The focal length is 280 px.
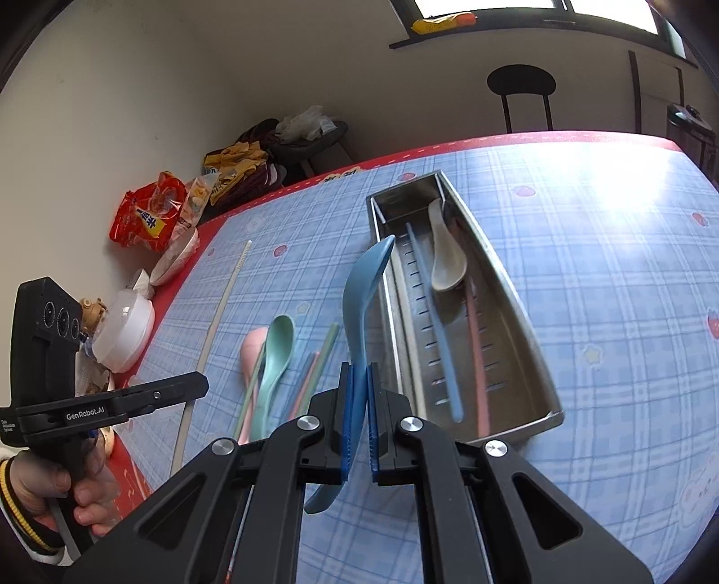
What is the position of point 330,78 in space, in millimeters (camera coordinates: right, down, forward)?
(-112, -911, 873)

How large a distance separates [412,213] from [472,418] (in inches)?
9.63

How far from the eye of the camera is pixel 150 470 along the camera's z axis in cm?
25.4

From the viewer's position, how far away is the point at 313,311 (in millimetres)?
297

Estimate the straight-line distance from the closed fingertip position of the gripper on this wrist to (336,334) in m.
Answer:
0.136

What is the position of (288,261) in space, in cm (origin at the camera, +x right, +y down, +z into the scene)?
(-9.7, -5.3, 38.1)

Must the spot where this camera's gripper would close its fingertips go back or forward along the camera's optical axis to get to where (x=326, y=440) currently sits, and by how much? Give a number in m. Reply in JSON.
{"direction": "back", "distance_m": 0.055}

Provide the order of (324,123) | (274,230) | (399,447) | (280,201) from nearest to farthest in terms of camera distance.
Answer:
(399,447) → (274,230) → (280,201) → (324,123)

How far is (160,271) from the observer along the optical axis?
641mm

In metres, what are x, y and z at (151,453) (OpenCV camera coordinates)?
(-0.304, 0.228, 0.273)

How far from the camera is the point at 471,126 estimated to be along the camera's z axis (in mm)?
895

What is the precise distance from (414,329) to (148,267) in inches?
35.49

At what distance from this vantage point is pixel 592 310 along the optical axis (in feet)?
0.526

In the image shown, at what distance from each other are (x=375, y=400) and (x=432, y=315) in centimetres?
14.7

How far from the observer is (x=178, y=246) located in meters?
0.674

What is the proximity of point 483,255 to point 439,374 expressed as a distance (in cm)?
9.9

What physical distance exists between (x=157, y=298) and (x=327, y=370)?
1.985 feet

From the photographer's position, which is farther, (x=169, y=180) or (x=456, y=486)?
(x=169, y=180)

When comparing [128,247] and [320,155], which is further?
[320,155]

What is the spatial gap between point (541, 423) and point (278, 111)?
1.398 meters

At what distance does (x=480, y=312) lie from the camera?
0.208 metres

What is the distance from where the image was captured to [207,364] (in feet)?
1.075

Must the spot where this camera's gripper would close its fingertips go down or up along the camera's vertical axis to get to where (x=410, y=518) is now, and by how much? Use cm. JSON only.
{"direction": "down", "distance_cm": 10.9}

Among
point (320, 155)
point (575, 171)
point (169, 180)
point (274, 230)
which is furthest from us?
point (320, 155)

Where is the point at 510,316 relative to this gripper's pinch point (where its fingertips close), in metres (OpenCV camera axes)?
(0.104, -0.024, 0.040)

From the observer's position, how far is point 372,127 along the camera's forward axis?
40.28 inches

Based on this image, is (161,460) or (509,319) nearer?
(509,319)
